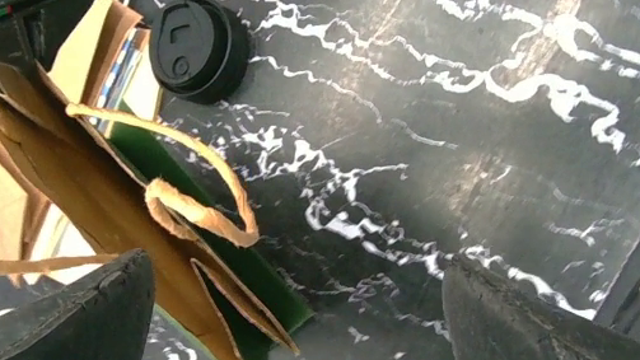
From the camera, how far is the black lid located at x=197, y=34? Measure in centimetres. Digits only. 45.6
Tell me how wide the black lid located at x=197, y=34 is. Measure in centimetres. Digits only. 8.5
